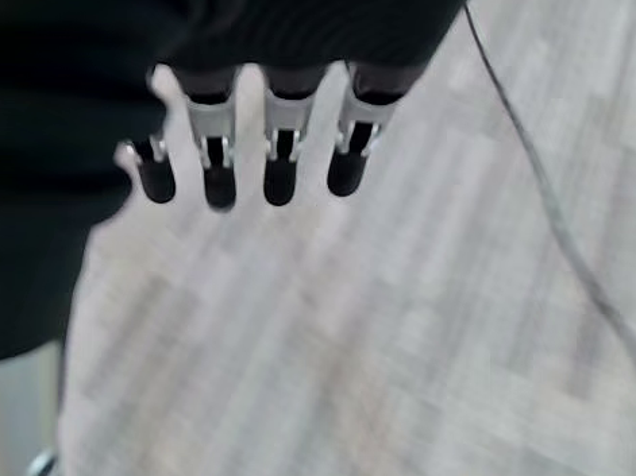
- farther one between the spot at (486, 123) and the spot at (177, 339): the spot at (486, 123)
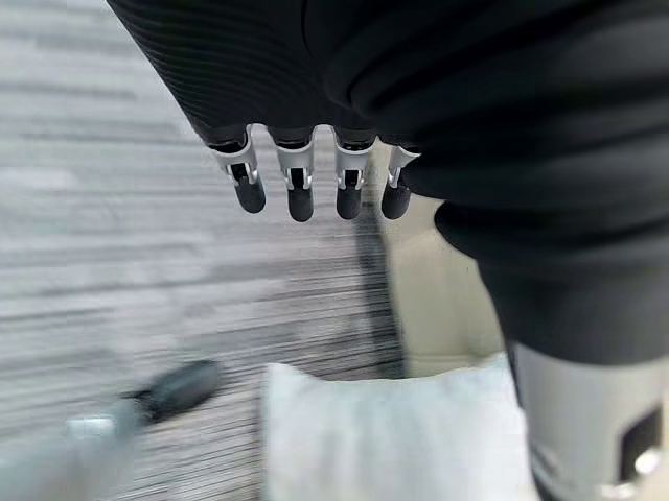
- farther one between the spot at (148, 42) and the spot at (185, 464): the spot at (185, 464)
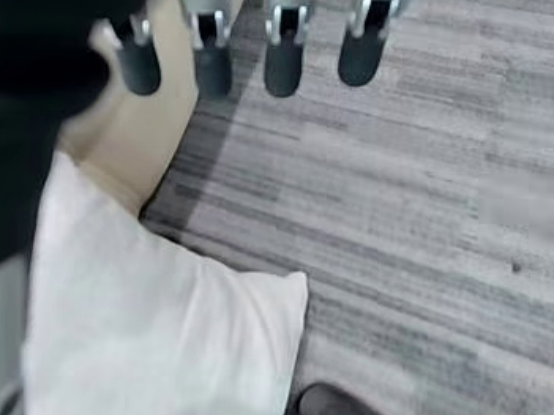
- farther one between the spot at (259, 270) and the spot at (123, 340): the spot at (259, 270)
